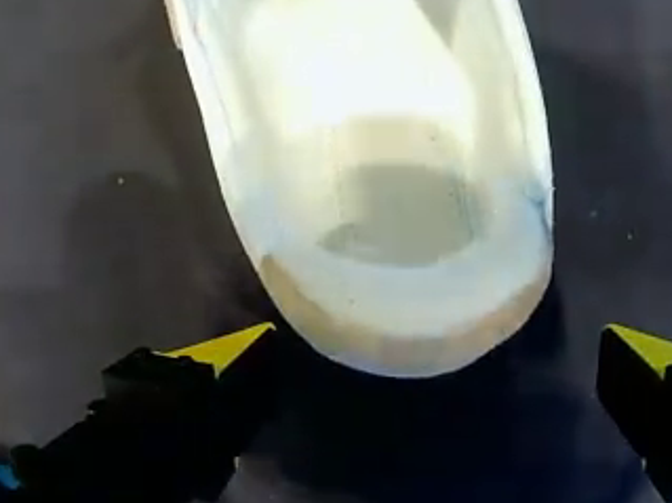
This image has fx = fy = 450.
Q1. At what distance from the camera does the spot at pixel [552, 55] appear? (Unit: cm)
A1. 17.1 cm

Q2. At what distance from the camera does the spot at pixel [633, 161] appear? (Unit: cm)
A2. 16.6 cm

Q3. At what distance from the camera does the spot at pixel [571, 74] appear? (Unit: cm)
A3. 17.0 cm

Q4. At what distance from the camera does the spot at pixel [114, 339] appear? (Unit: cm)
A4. 19.9 cm

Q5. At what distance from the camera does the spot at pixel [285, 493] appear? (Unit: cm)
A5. 19.0 cm

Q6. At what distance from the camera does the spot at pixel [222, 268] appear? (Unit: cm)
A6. 19.1 cm

